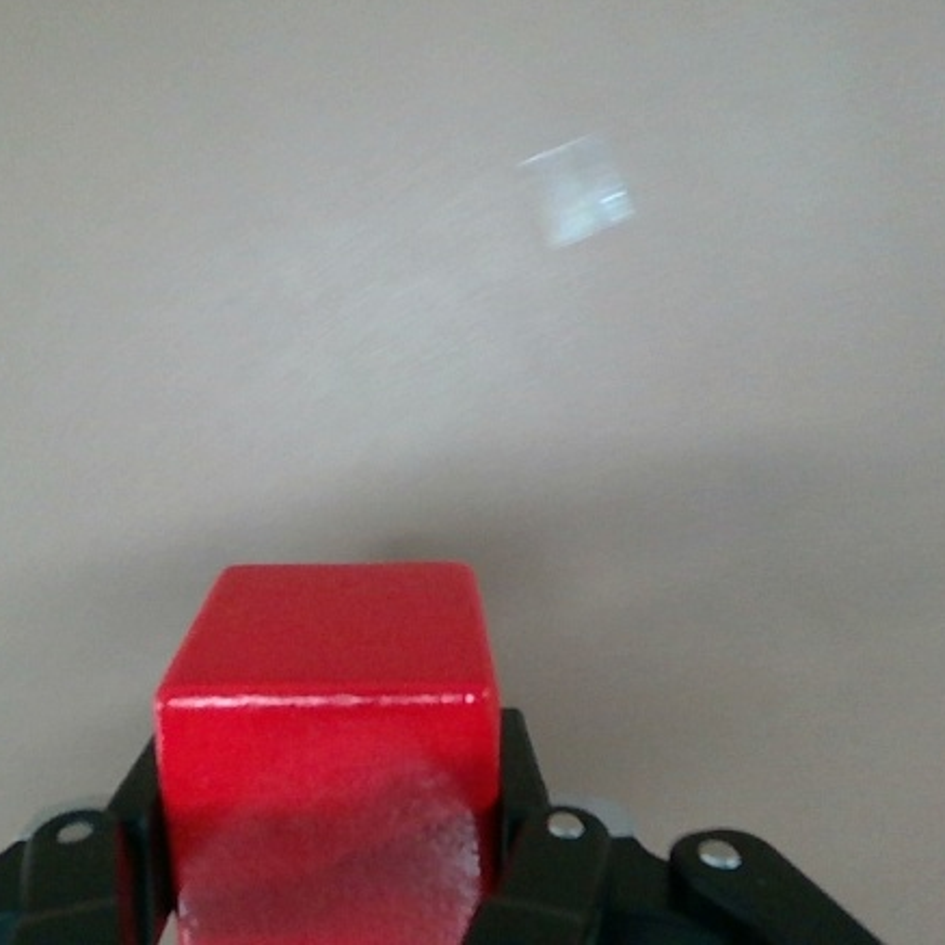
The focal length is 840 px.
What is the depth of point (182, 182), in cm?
26.0
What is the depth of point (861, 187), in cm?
25.6
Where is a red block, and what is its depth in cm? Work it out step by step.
Location: (327, 697)
Edge pixels: (158, 754), (498, 754)
Span in pixels = 498 − 158 = 340 px
Real span ≈ 5.1 cm
Distance from the camera = focal length × real span / span in pixels = 840 × 5.1 / 340 = 12.6 cm
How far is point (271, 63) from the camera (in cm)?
25.9
